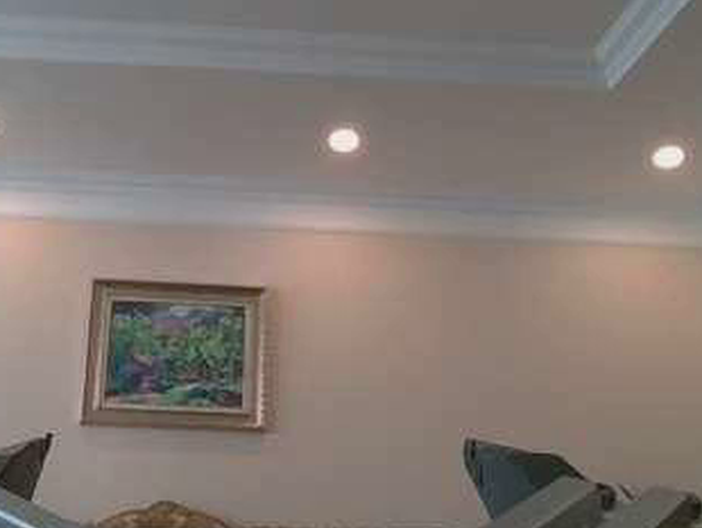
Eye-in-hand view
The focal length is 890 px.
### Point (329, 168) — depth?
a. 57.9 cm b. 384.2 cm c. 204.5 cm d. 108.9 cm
b

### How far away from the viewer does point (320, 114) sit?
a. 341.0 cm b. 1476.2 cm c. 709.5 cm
a

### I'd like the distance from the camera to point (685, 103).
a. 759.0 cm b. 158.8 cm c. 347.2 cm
c

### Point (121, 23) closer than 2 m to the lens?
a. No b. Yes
a

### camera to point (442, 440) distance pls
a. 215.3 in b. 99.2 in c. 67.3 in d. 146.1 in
d

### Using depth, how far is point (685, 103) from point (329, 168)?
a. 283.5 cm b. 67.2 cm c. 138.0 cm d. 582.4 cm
c

